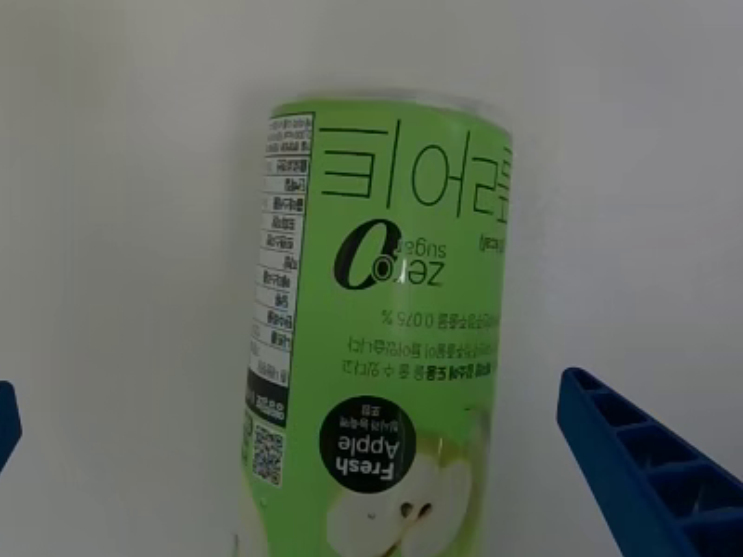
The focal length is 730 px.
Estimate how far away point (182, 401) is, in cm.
22.4
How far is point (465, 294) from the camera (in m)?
0.17
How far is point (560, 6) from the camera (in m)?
0.22
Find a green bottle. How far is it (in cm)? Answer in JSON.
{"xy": [381, 262], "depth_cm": 16.3}
